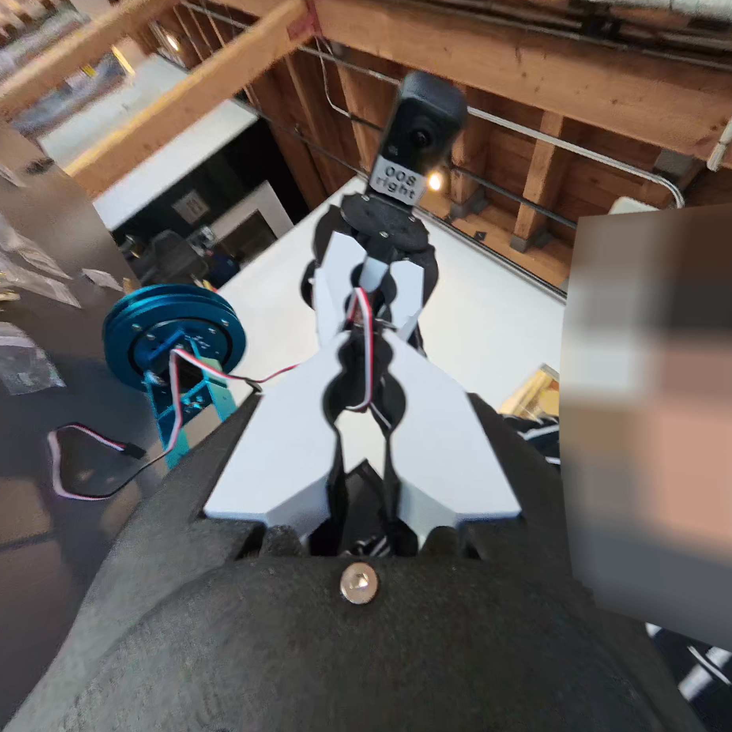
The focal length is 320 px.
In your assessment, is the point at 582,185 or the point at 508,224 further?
the point at 508,224

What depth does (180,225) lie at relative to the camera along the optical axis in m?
4.796

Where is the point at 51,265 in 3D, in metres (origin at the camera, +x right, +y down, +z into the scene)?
(-0.355, -0.114, 0.363)

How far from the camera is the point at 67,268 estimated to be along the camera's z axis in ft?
1.279

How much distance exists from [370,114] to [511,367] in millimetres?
2719

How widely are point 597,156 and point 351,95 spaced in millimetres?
2280

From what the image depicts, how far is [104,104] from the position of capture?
14.755 feet

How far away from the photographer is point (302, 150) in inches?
189.04

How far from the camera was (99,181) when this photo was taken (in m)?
2.200

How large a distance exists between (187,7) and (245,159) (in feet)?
6.226

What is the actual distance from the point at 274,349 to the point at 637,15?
9.420 ft

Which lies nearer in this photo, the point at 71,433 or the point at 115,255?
the point at 71,433

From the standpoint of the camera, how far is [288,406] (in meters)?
0.091

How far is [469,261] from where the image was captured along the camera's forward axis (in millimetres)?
2841

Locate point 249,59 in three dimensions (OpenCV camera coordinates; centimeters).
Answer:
(-84.2, -221.9, 228.4)

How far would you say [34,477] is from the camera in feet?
0.567

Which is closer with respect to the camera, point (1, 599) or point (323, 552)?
point (1, 599)
